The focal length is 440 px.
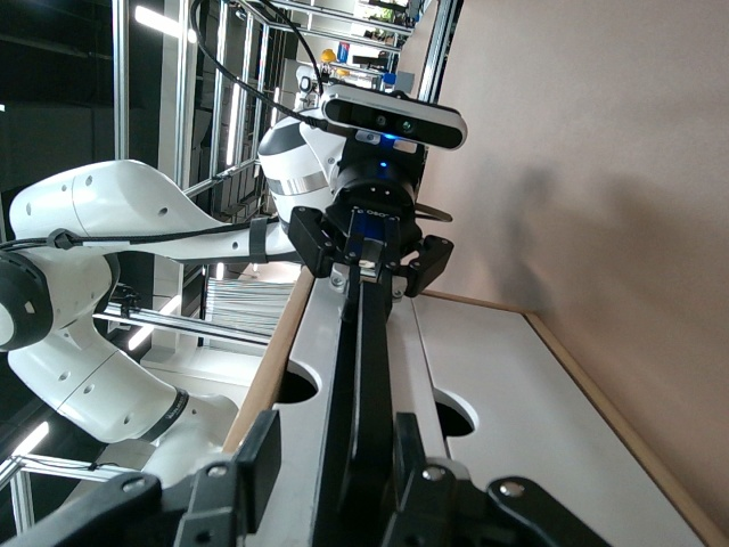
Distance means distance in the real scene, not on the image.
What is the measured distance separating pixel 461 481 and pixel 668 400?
167 millimetres

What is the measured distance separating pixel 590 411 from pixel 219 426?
522 millimetres

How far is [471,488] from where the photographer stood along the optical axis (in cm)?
11.7

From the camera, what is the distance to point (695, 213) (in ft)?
0.75

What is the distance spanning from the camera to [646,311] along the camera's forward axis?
25.3 cm

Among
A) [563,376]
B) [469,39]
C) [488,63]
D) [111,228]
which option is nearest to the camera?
[563,376]

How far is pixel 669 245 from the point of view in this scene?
0.24 meters

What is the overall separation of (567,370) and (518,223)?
0.20 m

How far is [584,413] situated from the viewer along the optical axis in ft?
0.84

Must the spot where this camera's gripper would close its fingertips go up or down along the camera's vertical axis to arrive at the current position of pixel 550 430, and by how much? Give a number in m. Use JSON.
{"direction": "down", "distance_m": 0.025}

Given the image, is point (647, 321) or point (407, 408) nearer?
point (407, 408)

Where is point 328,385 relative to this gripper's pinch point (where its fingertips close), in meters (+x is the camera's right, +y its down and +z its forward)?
(-0.008, -0.006, 0.053)

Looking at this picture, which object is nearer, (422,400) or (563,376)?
(422,400)

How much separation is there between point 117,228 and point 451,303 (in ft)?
1.16

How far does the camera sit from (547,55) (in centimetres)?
47.0

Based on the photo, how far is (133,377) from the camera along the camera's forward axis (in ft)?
1.91

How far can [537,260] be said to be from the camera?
0.41m

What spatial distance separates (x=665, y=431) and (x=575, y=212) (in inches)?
7.24

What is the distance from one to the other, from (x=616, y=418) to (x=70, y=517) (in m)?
0.26

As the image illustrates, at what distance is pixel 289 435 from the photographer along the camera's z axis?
0.608 ft

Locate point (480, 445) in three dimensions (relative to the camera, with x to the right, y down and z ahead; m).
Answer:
(0.056, 0.085, 0.220)

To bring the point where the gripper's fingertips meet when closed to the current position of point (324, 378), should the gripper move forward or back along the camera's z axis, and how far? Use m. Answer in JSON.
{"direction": "forward", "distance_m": 0.057}

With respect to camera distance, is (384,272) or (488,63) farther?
(488,63)

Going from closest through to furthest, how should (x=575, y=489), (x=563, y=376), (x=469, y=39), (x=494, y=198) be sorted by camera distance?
(x=575, y=489) → (x=563, y=376) → (x=494, y=198) → (x=469, y=39)

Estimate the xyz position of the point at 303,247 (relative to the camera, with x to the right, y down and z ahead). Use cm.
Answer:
(-4.5, -2.0, 31.3)

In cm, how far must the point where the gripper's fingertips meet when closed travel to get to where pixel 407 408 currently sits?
6.7

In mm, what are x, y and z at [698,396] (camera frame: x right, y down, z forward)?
(158, 58, 208)
